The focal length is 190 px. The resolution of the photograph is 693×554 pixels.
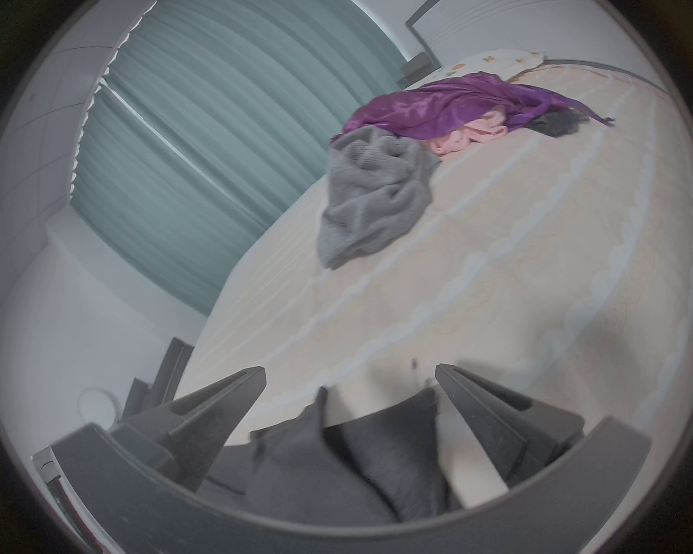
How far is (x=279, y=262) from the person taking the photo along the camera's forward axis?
48.0 centimetres

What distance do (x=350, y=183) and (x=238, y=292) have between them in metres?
0.621

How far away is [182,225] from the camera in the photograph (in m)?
1.388

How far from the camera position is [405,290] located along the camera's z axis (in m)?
0.165

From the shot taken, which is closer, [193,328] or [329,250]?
[329,250]

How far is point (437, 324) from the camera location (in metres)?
0.127

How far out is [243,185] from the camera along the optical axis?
125.6cm

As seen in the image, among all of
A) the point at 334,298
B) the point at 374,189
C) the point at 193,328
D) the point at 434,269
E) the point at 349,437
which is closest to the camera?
the point at 349,437

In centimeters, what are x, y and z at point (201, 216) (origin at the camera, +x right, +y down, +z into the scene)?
(-129.4, -53.9, 137.5)

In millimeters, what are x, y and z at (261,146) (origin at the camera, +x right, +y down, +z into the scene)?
(-607, -935, 1097)

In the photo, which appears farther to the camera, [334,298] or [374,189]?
[334,298]

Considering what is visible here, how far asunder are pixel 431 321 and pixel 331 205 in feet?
0.613

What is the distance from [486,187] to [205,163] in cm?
173.6

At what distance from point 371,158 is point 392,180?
34mm

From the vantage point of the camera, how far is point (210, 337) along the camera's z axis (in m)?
0.590

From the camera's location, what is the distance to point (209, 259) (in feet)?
5.476

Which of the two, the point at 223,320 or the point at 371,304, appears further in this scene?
the point at 223,320

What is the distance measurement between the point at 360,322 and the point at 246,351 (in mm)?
262

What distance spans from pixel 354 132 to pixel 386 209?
0.128 metres

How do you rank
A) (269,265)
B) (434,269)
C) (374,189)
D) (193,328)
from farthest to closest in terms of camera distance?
1. (193,328)
2. (269,265)
3. (374,189)
4. (434,269)

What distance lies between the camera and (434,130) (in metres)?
0.237

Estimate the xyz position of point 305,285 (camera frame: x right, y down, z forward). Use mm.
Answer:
(-66, 14, 300)

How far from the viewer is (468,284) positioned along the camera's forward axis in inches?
4.98
